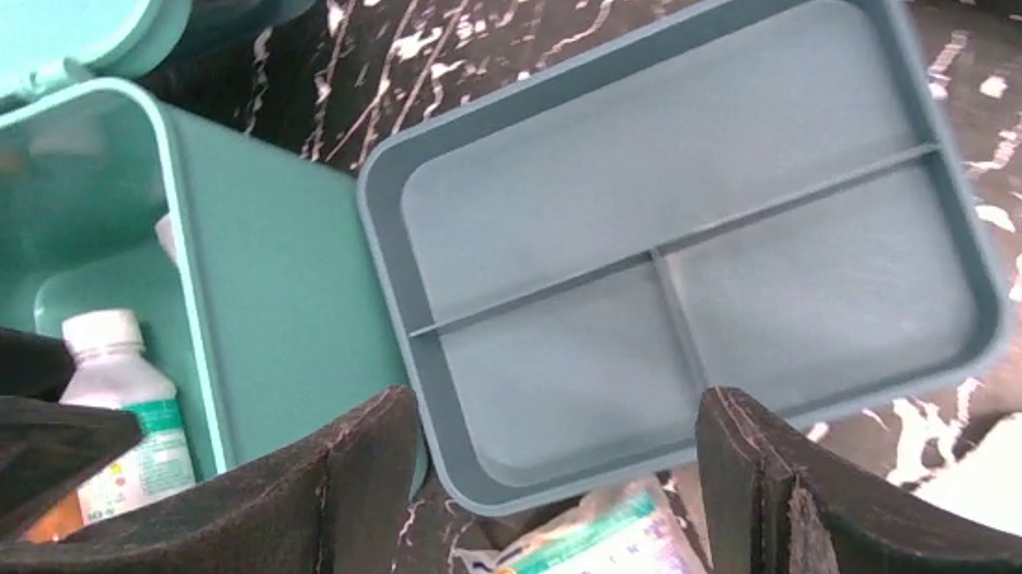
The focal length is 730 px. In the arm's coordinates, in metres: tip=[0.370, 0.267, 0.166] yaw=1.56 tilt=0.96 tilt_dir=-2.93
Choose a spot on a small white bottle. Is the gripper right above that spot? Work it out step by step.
Small white bottle: pixel (114, 376)
Spot straight below the gripper: (673, 375)
Offset right in the image ≈ -0.237 m
Offset up in the image ≈ -0.003 m
Image right, in the arm's axes = (cos(yaw), sin(yaw)) = (cos(1.56), sin(1.56)) = (0.011, 1.000)
Image up, in the arm's axes = (-sin(yaw), cos(yaw)) = (-1.000, 0.011)
Move = offset right * image right + offset up * image up = -0.237 * (0.011, 1.000) + (-0.003) * (-1.000, 0.011) = (0.000, -0.237) m
Target = tip + move = (0.370, 0.267) + (0.000, -0.237) = (0.370, 0.030) m
Distance to move = sqrt(0.000^2 + (-0.237)^2) = 0.237 m
Lined up (within 0.02 m)? 0.237 >= 0.02, so no
